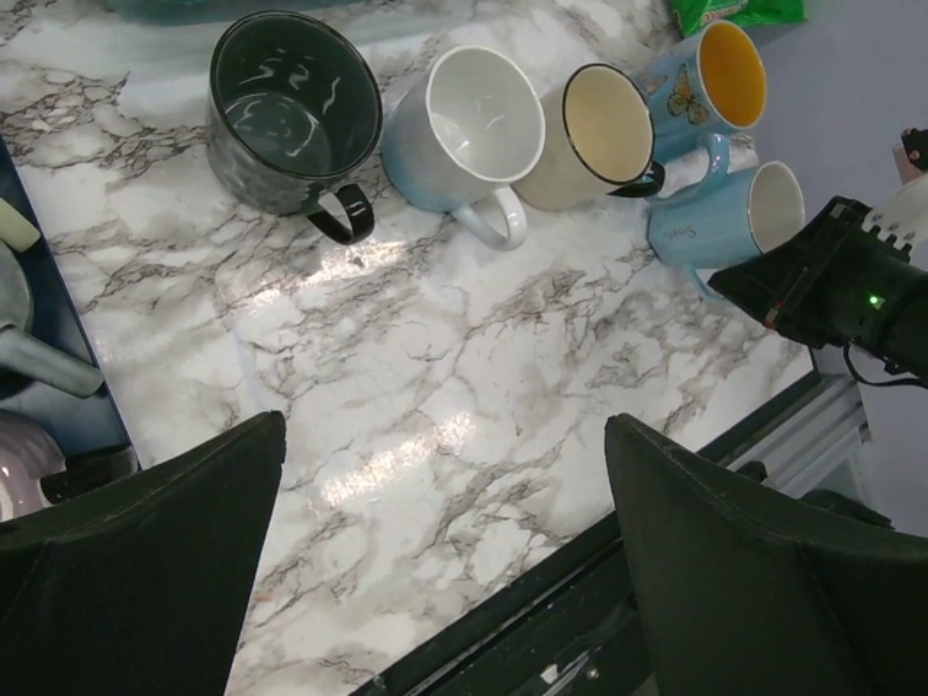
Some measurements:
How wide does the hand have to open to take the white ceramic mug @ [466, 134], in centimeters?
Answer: About 9.2 cm
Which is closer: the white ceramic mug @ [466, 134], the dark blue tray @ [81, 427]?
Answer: The dark blue tray
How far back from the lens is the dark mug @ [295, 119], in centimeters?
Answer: About 37.1 cm
